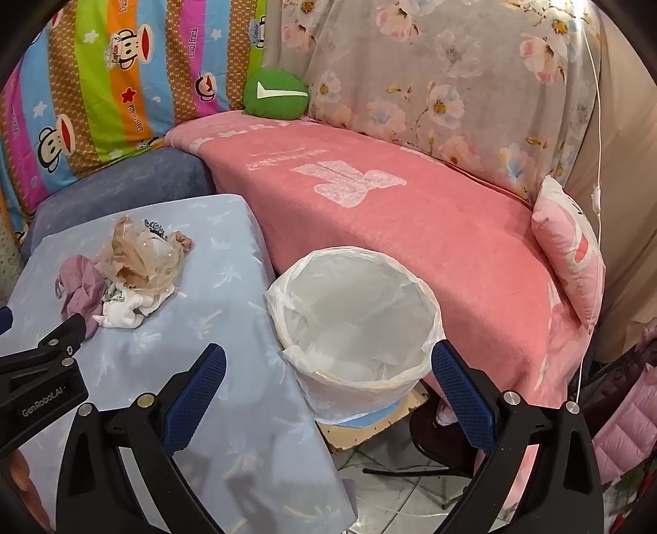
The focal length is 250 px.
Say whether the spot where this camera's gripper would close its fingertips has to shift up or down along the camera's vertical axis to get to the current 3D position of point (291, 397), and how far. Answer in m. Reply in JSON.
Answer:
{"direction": "down", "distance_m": 0.097}

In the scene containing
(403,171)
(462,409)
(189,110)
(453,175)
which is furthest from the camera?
(189,110)

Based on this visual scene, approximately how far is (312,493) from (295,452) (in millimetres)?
49

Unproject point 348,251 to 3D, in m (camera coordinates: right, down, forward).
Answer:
(0.030, -0.042, 0.435)

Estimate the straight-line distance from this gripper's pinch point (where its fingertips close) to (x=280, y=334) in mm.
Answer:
183

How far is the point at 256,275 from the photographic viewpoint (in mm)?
387

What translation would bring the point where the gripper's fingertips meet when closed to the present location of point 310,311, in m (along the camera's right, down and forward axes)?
(-0.039, 0.032, 0.357)

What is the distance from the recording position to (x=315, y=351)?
536mm

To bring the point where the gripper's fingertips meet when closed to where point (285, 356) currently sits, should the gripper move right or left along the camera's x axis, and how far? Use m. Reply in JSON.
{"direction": "left", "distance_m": 0.053}

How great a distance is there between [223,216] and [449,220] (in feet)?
1.63

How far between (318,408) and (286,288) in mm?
172

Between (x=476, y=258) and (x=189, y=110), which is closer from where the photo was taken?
(x=476, y=258)

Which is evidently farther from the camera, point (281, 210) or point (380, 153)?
point (380, 153)

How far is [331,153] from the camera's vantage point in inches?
29.23

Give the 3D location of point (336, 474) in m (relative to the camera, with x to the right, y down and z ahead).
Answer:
(0.006, 0.205, 0.205)

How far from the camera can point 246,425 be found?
22.3cm

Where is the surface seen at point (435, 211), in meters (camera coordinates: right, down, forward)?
(0.245, -0.151, 0.548)

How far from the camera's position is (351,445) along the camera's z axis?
1.371ft

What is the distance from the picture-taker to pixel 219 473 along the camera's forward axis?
17.8cm

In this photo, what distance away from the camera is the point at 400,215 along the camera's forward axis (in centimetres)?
50.8

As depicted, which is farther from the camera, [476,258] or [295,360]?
[476,258]

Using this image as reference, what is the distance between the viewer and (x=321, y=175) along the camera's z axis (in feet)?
1.93

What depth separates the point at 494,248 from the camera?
0.47m

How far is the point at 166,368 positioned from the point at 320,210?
387mm

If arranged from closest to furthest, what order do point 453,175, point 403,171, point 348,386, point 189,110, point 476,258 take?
point 348,386 < point 476,258 < point 403,171 < point 453,175 < point 189,110

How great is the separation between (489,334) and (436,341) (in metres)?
0.12

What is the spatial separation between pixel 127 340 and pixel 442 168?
1006 millimetres
